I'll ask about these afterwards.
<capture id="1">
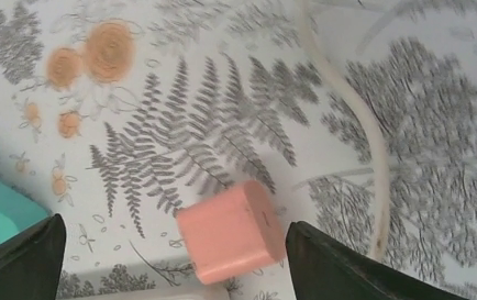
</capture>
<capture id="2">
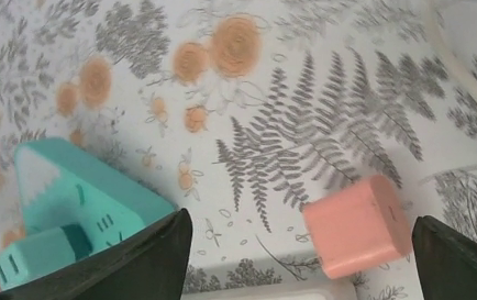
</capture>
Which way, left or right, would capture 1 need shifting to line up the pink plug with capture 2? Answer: right
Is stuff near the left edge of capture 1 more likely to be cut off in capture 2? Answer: no
